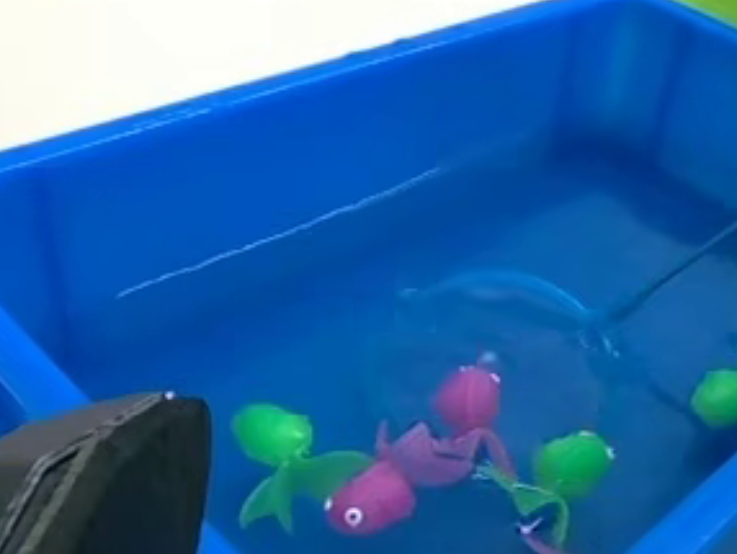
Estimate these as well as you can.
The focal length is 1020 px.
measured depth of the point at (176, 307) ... 301 mm
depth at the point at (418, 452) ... 260 mm
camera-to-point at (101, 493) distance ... 74 mm
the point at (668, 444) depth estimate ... 274 mm
